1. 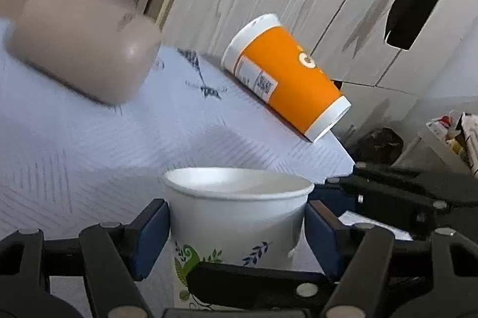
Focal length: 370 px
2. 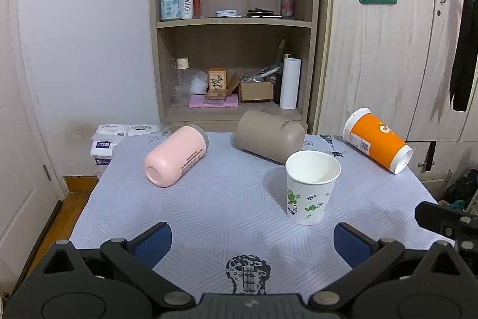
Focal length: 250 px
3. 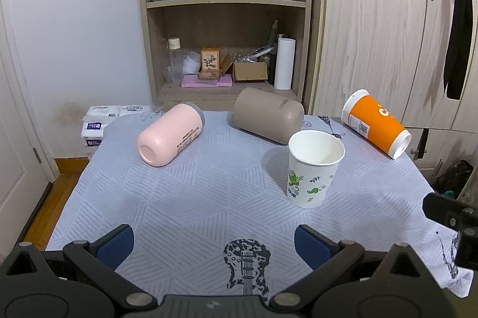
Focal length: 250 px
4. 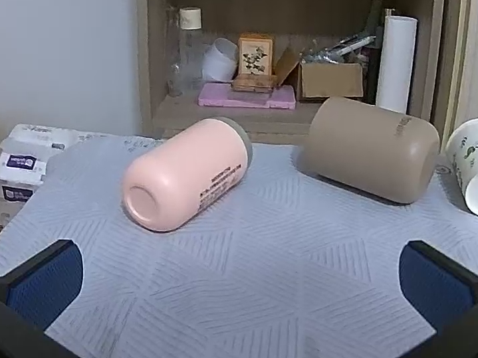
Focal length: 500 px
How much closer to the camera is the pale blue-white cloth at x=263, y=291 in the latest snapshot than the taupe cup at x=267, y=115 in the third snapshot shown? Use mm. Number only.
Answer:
68
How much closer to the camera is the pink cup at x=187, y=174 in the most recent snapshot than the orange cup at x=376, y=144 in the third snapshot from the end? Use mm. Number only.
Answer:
76
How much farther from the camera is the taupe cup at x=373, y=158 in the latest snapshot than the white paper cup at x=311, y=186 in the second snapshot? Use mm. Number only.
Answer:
119
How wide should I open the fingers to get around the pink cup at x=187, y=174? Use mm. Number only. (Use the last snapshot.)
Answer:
60
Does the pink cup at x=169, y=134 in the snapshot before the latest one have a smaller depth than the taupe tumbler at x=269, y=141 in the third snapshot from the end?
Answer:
yes
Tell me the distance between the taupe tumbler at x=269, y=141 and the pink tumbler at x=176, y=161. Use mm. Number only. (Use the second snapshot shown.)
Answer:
153
